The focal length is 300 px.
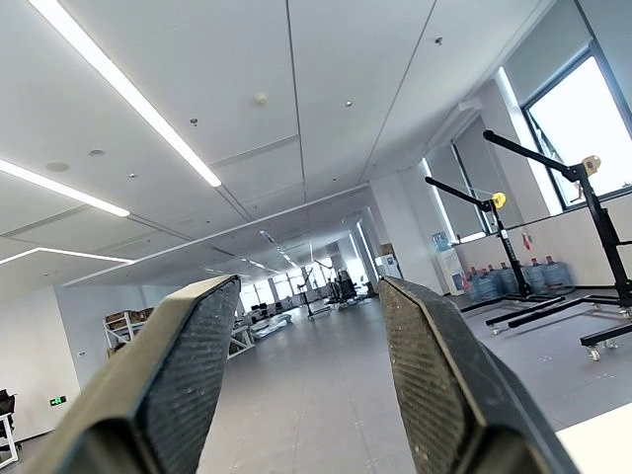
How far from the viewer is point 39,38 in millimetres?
1456

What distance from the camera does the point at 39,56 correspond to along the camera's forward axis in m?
1.544

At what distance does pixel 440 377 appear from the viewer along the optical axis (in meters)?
0.059

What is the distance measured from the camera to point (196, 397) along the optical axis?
0.070 meters

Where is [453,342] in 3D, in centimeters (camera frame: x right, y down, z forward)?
(2.8, 1.7, 6.1)

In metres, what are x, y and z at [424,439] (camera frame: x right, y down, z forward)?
(0.025, 0.041, 0.068)

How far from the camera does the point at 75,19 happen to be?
140.4 cm

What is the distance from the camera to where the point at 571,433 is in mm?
434

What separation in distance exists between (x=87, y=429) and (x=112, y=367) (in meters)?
0.011

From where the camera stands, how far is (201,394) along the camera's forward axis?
0.073 metres

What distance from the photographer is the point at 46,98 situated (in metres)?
1.784

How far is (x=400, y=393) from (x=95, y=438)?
2.70 inches

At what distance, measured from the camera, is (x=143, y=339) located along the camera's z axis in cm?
6.1

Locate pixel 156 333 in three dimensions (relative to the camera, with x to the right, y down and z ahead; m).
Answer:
(-0.033, 0.016, 0.063)

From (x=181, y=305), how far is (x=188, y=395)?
0.065 feet
